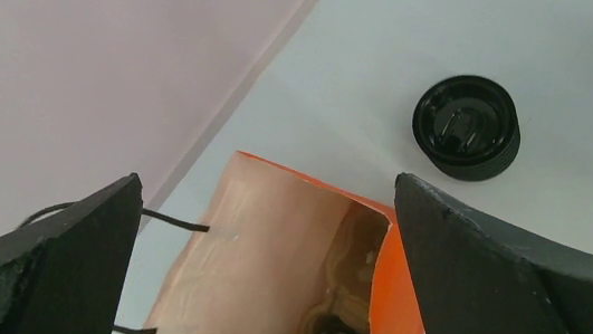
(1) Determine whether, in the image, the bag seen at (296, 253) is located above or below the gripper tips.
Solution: below
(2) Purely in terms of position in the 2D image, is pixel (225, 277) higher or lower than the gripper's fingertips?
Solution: lower
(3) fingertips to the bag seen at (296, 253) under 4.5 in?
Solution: nope
